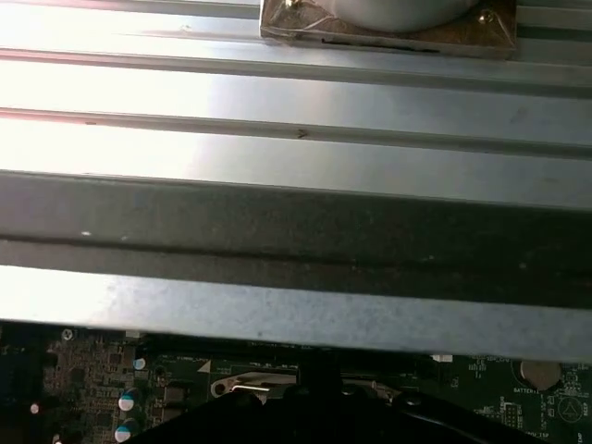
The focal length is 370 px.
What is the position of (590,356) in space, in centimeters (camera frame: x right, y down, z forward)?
(3.6, 1.6, 4.4)

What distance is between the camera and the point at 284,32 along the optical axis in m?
0.226

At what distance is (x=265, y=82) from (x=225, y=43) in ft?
0.122

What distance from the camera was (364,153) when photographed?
224mm

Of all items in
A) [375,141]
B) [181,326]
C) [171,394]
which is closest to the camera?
[181,326]

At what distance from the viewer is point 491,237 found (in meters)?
0.045

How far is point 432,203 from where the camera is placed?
0.148 ft

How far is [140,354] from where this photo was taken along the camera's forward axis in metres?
0.183

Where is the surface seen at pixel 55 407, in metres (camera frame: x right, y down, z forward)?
(-0.122, 0.093, 0.186)

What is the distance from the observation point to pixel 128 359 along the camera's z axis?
0.189 metres

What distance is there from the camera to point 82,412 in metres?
0.186

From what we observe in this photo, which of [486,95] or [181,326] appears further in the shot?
[486,95]

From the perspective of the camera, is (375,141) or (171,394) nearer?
(171,394)

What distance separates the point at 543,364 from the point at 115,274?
0.212 m

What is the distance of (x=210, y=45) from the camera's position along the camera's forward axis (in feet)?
0.766

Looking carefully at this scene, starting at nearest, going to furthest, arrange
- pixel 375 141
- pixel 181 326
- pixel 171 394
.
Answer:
pixel 181 326, pixel 171 394, pixel 375 141

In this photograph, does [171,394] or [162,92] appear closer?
[171,394]

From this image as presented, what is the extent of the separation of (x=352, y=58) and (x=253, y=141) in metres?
0.083

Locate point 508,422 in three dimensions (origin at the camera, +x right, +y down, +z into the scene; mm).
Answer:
(109, 100, 185)

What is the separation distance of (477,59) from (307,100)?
11.2 centimetres

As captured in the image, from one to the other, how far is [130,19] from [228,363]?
0.729 feet

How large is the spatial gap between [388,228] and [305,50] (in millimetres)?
219

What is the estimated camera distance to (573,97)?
0.228 m
